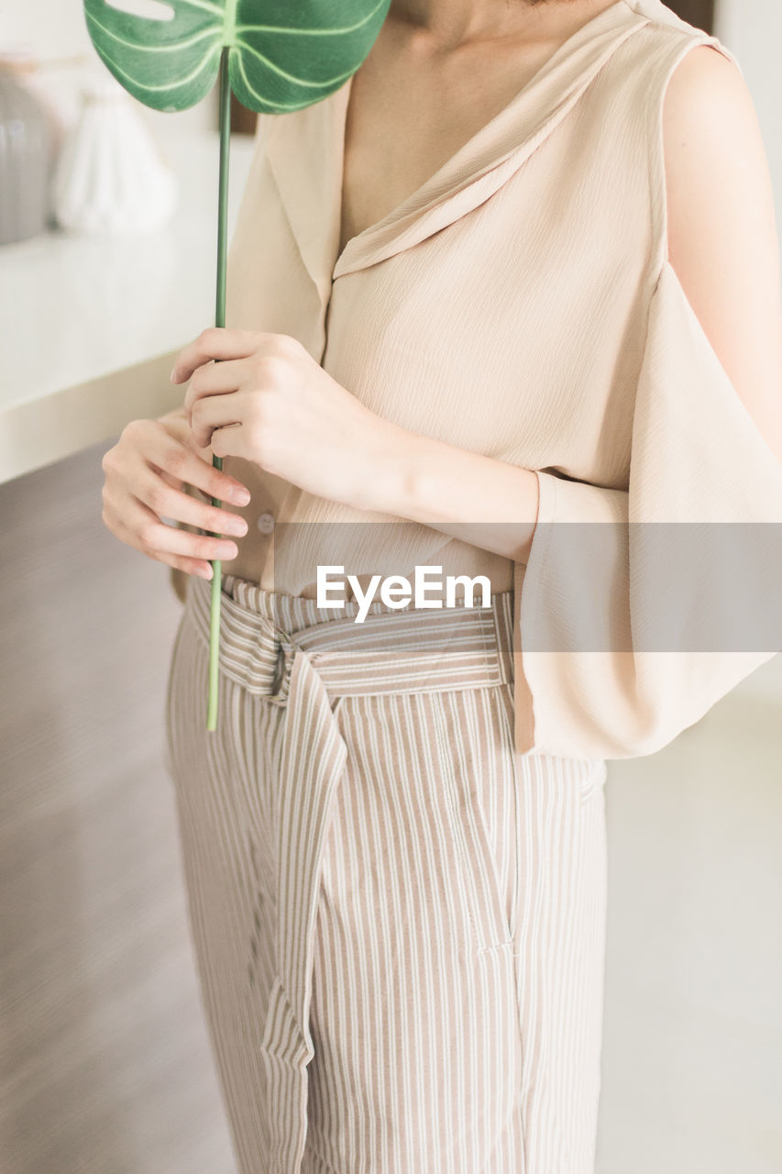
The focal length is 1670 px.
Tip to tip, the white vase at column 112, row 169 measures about 0.18 m.
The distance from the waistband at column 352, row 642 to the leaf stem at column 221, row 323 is 0.27 m.
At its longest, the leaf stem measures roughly 0.46 m.
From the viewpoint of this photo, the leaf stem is 1.19 m away.
